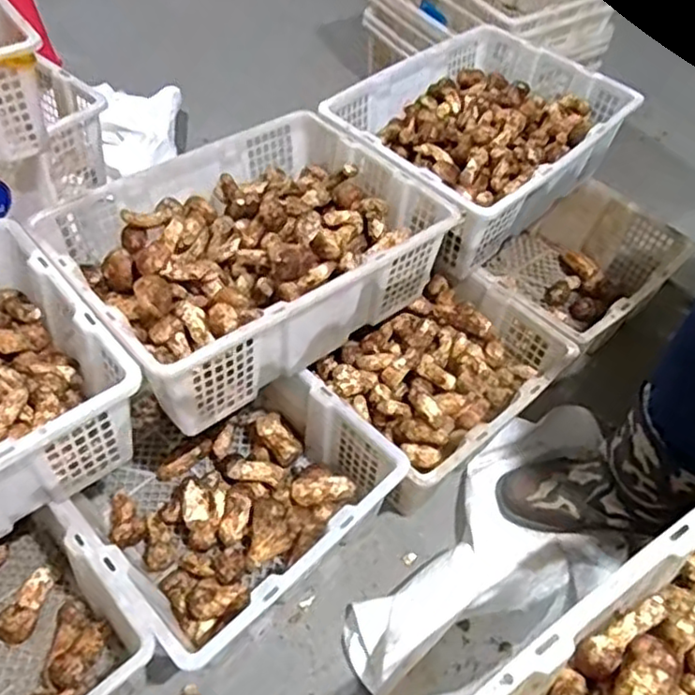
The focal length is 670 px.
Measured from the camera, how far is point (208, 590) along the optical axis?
2.722ft

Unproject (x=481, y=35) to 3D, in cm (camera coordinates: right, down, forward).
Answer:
(25.3, -58.9, 125.7)

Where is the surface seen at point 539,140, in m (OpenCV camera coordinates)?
(0.314, -0.339, 1.094)

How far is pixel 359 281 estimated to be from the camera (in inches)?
33.09

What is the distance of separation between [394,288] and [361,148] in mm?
224

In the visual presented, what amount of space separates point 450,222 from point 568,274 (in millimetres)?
514

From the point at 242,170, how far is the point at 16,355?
42.9 cm

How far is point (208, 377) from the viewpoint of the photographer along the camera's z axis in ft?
2.491

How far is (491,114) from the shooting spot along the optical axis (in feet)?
3.699

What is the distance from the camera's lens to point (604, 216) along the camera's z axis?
4.075 feet

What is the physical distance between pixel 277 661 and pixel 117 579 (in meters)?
0.246

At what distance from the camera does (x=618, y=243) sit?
49.48 inches

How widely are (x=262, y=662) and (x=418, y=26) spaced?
1321mm

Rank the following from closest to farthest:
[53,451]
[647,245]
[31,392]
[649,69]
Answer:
[53,451]
[31,392]
[647,245]
[649,69]

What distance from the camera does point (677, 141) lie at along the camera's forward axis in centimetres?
159.1

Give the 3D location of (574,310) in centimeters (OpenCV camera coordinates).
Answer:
(42.0, -6.8, 123.1)

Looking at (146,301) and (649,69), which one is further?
(649,69)

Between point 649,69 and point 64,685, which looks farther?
point 649,69

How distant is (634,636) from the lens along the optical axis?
1.796ft

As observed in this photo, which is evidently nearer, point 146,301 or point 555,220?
point 146,301

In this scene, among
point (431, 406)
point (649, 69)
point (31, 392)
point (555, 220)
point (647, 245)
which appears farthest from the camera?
point (649, 69)

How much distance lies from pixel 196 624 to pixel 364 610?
0.216 meters

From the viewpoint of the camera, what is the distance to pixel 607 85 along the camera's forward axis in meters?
1.156
